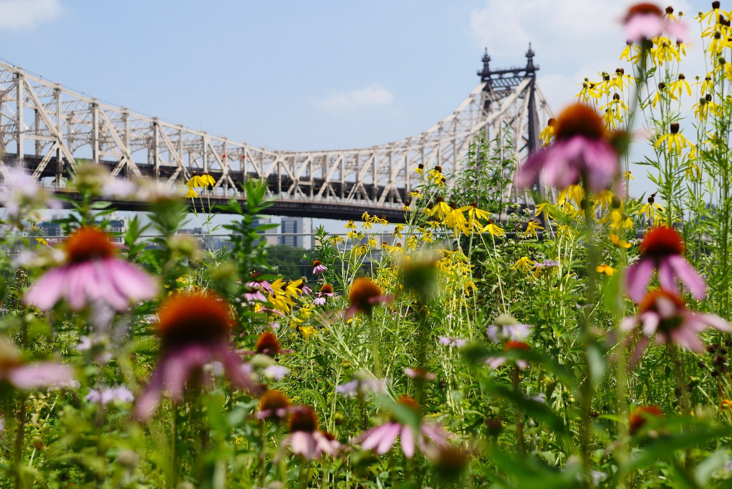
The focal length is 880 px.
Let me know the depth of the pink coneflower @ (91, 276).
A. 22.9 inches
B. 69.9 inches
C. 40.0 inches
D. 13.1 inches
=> A. 22.9 inches
